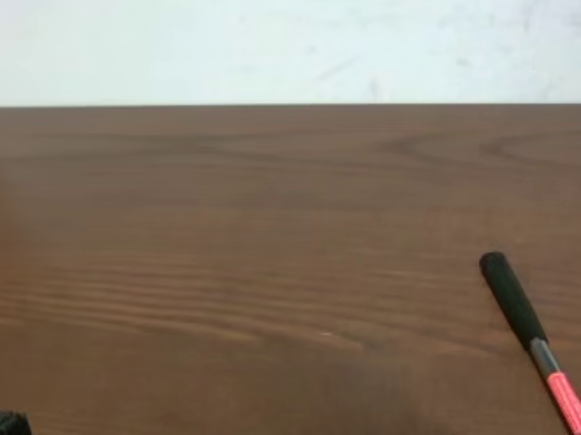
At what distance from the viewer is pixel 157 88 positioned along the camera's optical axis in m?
0.644

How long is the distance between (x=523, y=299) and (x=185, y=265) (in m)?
0.227

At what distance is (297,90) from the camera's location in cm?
60.7

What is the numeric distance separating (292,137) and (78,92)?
0.276m

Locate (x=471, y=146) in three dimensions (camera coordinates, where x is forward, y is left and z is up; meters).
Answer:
(0.505, -0.161, 0.063)

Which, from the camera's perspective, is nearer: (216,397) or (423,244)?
(216,397)

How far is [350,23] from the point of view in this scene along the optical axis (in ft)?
1.831

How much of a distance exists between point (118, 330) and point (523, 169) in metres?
0.340

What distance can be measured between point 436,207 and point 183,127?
29.4 cm

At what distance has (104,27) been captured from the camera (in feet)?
2.030

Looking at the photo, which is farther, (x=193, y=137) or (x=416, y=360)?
(x=193, y=137)

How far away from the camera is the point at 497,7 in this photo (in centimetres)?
51.9

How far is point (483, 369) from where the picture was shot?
0.988 feet

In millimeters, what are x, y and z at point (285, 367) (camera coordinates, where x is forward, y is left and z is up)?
(318, 3, -85)

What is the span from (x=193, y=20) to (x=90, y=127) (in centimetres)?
16.1

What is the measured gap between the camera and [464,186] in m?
0.455

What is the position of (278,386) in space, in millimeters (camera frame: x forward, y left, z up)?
(307, 7, -93)

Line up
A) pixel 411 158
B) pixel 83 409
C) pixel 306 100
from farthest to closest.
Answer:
pixel 306 100 → pixel 411 158 → pixel 83 409

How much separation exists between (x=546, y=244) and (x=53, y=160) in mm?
456

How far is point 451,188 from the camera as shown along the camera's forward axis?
0.454 m

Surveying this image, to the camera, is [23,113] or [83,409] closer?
[83,409]

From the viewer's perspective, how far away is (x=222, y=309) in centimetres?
36.5

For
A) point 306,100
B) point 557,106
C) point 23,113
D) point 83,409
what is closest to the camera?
point 83,409
